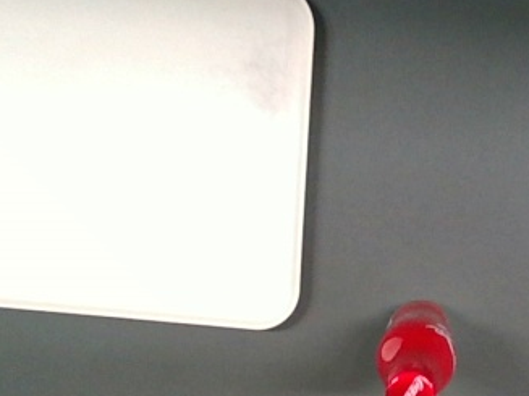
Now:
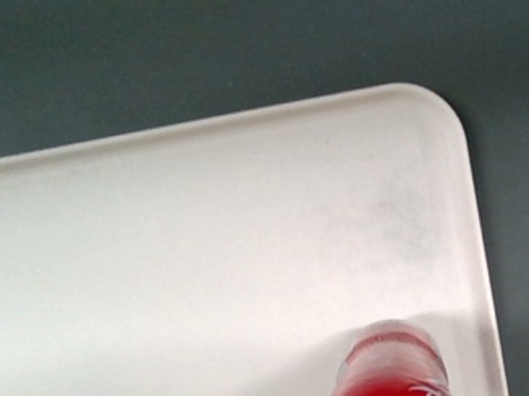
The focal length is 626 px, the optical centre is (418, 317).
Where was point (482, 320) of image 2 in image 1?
[300, 164]
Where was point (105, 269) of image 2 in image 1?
[52, 55]
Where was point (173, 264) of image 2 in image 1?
[100, 65]
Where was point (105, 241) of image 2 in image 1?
[57, 36]
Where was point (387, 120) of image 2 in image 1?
[268, 6]
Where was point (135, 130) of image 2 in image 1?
out of view
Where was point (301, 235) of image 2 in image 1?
[191, 69]
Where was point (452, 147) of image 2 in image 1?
[306, 40]
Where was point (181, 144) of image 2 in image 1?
out of view
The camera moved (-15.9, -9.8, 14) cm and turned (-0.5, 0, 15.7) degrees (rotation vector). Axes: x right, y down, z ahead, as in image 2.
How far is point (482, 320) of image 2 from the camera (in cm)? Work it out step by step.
Match in image 1: (300, 164)
Lens distortion: small
Without the rotation = (300, 164) rotated by (0.5, 0, -15.7) degrees = (262, 196)
Parallax in x = 262 − 482 = -220 px
Pixels from centre = 262 − 418 = -156 px
Depth = (focal length × move right − pixels from centre × move ahead) ÷ parallax = (626 × (-15.9) − (-156) × 14) ÷ (-220) = (-9953.4 − (-2184)) ÷ (-220) = -7769.4 ÷ (-220) = 35.3 cm
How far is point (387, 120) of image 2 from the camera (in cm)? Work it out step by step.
Match in image 1: (268, 6)
Lens distortion: small
Without the rotation = (268, 6) rotated by (0.5, 0, -15.7) degrees = (188, 52)
Parallax in x = 188 − 387 = -199 px
Pixels from centre = 188 − 418 = -230 px
Depth = (focal length × move right − pixels from centre × move ahead) ÷ parallax = (626 × (-15.9) − (-230) × 14) ÷ (-199) = (-9953.4 − (-3220)) ÷ (-199) = -6733.4 ÷ (-199) = 33.8 cm
